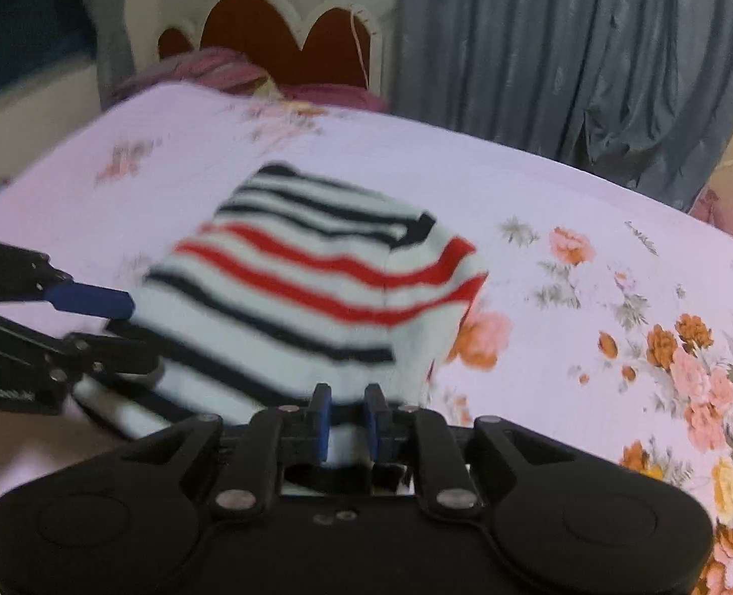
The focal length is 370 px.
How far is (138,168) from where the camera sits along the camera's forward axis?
428 millimetres

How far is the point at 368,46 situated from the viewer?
1.379 meters

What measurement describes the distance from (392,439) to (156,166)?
49.4 cm

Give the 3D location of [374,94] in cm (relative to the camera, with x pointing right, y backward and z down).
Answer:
(4.6, -152.3, -92.2)

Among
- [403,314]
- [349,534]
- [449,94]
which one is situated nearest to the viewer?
[349,534]

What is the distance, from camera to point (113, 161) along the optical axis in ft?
1.447

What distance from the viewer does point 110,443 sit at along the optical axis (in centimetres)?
18.5

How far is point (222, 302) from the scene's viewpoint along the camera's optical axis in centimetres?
23.0

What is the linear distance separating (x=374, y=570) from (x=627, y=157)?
1.576 metres

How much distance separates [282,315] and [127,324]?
0.105m

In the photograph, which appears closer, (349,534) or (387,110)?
(349,534)

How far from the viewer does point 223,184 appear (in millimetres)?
396

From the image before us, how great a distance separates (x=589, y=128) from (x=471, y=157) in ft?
3.768

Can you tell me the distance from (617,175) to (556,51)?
545 millimetres

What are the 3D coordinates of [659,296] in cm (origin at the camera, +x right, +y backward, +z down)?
(31.2, -30.7, -0.3)

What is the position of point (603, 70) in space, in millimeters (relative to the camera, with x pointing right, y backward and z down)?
(919, -1020, -874)

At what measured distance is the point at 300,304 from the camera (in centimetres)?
24.2

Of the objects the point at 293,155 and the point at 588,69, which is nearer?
the point at 293,155

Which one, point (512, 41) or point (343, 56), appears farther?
point (343, 56)

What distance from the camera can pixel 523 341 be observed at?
262 mm

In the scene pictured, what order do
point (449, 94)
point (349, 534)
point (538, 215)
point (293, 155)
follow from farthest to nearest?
point (449, 94) → point (293, 155) → point (538, 215) → point (349, 534)

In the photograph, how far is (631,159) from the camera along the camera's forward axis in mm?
1108

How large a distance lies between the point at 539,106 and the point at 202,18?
1760mm
